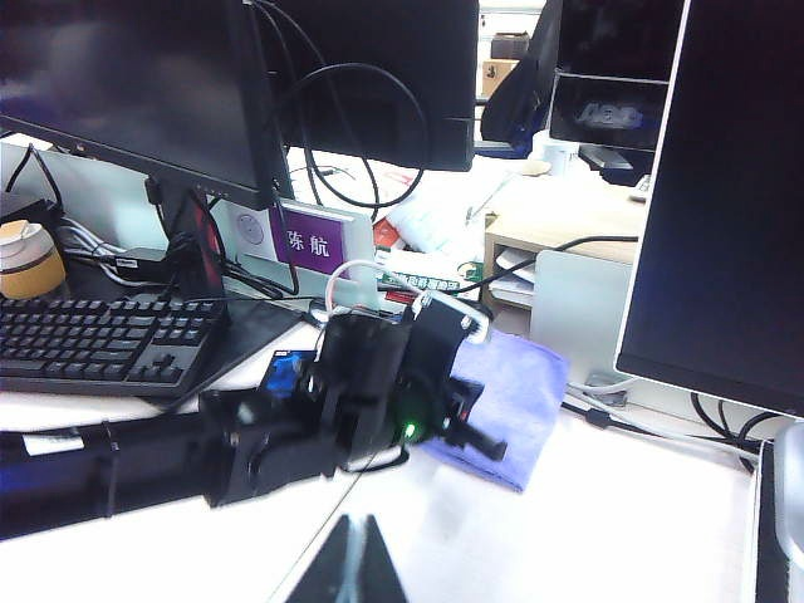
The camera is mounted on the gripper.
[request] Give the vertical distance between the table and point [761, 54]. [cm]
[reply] It's 37.8 cm up.
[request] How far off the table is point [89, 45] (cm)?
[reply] Its height is 35.6 cm.
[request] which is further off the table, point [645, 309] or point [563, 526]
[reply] It's point [645, 309].
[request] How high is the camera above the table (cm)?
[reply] It's 43.8 cm up.
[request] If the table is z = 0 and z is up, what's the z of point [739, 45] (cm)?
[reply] It's 38.1 cm up.
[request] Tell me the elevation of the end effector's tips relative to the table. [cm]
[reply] The tips are 35.5 cm up.
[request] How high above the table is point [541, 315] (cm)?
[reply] Its height is 8.3 cm.
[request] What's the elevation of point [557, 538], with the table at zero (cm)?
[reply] Its height is 0.0 cm.
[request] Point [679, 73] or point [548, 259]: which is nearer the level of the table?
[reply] It's point [548, 259].
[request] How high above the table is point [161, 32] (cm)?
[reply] Its height is 37.3 cm.
